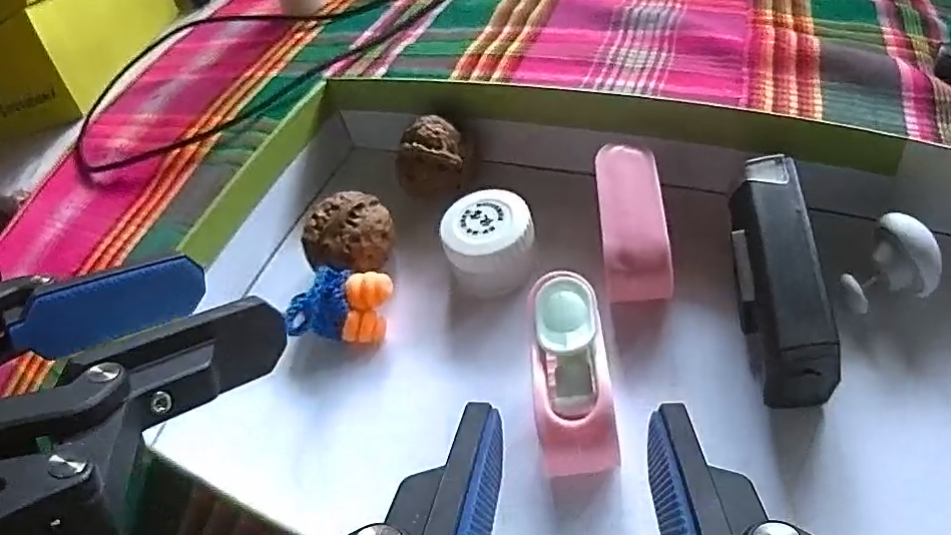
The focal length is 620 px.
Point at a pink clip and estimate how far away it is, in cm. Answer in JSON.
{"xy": [636, 248], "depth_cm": 16.1}
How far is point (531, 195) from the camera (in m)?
0.208
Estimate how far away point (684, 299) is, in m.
0.174
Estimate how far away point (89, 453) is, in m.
0.075
